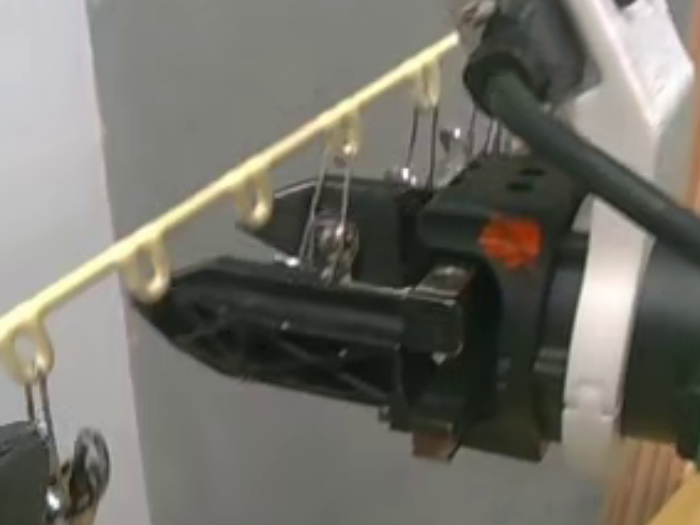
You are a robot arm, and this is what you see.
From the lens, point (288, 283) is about 0.211 metres away.
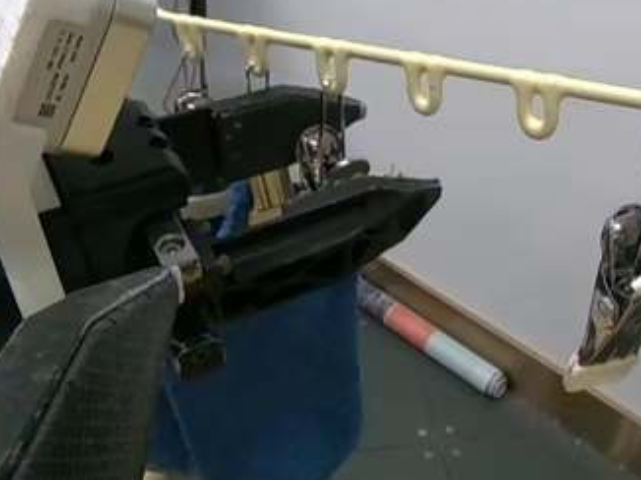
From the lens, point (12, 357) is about 0.078 metres away.
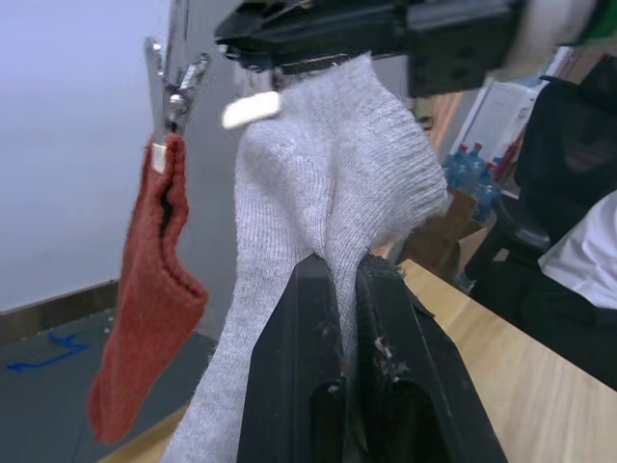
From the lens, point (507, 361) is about 0.438 metres away.
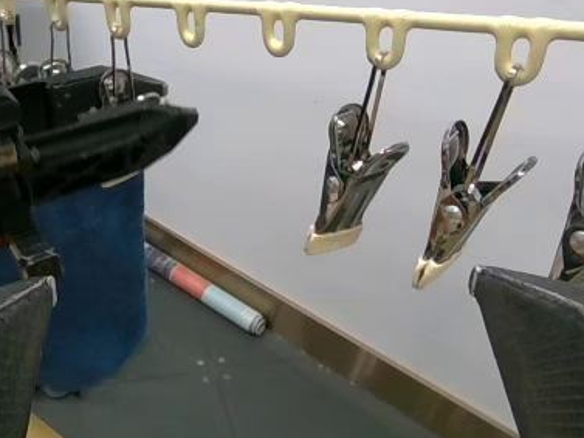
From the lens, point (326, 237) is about 0.194 metres away.
